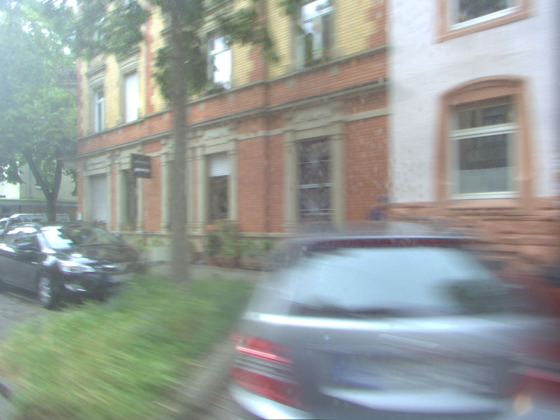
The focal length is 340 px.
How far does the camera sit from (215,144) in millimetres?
10900

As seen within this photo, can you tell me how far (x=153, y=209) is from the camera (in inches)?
503

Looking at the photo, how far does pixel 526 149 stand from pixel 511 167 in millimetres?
561

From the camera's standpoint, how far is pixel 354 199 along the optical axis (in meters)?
8.17

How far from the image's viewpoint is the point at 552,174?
593 cm

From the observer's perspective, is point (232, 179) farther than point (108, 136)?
No

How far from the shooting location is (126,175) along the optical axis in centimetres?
1455

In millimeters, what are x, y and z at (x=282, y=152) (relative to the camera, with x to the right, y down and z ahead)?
(82, -1515, 9467)

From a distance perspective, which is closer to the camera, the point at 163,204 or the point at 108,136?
the point at 163,204

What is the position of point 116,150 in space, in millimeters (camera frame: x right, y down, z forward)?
(-6809, -2388, 14644)

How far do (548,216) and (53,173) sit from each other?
117ft

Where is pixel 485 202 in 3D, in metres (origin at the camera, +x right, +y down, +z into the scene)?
(4.06, -0.14, 6.64)

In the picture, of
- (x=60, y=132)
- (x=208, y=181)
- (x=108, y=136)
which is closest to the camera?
(x=208, y=181)

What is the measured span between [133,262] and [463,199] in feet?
22.0

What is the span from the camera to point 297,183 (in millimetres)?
9258

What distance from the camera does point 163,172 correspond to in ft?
40.8

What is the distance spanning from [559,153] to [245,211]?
24.1 feet

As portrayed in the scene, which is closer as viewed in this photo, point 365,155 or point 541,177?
point 541,177

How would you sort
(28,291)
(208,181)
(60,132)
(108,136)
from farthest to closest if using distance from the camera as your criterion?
(60,132) > (108,136) > (208,181) > (28,291)

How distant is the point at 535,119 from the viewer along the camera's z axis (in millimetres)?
6099

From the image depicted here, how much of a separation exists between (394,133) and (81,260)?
6700 millimetres

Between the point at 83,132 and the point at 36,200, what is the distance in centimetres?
2107

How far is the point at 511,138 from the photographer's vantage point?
265 inches
